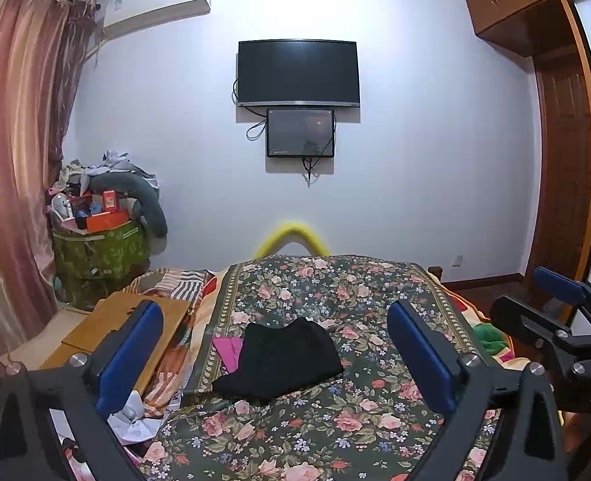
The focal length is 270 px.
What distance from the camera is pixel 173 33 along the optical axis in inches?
50.86

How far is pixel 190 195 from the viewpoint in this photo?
5.364ft

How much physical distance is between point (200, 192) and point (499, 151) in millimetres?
2246

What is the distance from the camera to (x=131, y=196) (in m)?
1.414

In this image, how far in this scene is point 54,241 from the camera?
1.212 meters

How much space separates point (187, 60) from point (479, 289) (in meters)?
2.789

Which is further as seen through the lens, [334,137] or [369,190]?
[369,190]

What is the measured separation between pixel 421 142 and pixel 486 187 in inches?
27.04

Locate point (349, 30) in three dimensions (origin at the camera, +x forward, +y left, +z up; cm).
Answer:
(133.5, -38.0, 133.4)

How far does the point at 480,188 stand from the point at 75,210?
2818 millimetres

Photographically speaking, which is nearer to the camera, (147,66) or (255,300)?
(255,300)

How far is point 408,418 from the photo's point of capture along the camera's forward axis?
36.4cm

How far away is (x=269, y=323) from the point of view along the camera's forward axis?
29.74 inches

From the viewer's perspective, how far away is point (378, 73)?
143.5 centimetres

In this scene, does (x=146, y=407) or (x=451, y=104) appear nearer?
(x=146, y=407)

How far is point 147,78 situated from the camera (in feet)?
4.528

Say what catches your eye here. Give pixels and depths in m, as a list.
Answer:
- black pants (281,360): 0.551 m

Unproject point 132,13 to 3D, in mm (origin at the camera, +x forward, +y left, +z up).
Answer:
(1096, 1080, 1548)
